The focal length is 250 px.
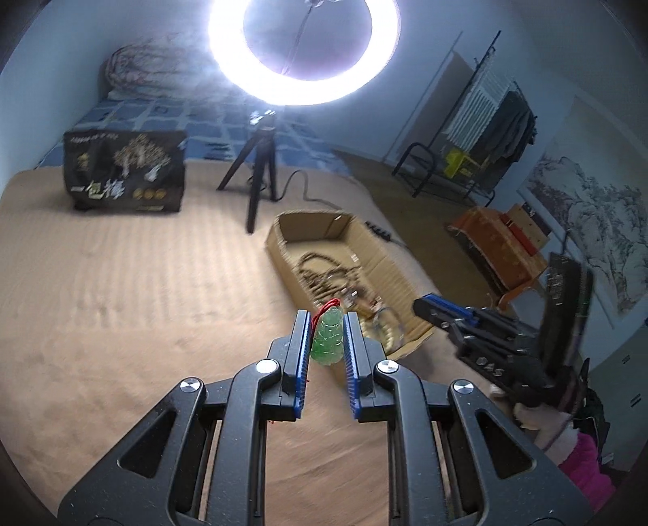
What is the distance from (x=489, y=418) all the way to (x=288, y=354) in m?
0.072

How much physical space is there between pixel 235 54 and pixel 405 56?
6.004 feet

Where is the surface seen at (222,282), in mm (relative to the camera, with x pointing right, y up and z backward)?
(-140, -37, -321)

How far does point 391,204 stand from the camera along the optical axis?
1574 millimetres

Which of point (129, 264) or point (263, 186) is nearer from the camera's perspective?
point (129, 264)

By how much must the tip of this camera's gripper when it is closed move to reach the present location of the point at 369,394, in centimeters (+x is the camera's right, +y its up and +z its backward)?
(1.5, -1.0, 6.0)

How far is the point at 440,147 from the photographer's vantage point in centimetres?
199.1

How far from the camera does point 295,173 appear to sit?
61.5 cm

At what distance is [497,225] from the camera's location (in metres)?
1.439

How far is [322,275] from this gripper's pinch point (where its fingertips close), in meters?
0.256

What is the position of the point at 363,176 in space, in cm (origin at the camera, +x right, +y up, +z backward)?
(27.8, 56.7, -172.4)

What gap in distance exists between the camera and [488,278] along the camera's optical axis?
1.452 metres

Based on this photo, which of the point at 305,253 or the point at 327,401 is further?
the point at 305,253

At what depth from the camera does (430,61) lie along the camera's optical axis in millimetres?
1445

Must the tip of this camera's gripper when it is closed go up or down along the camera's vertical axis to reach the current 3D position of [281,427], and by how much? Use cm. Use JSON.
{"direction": "down", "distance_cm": 15.3}

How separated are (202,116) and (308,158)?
0.428m

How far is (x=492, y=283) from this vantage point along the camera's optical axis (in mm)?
1429

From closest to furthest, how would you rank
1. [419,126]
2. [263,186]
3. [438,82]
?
1. [263,186]
2. [438,82]
3. [419,126]

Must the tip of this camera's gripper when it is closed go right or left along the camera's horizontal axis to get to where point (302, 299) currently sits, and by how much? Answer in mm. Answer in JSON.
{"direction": "left", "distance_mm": 28}

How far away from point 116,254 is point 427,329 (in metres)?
0.476

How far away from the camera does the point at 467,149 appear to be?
6.028 feet

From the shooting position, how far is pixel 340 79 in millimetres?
297

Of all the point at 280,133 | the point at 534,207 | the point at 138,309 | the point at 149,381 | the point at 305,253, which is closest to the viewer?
the point at 149,381

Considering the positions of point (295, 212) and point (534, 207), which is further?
point (534, 207)

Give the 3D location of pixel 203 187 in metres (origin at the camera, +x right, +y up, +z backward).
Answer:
(-0.239, 0.135, -0.441)

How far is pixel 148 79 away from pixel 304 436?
1.196 m

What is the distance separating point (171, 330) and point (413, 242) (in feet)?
4.266
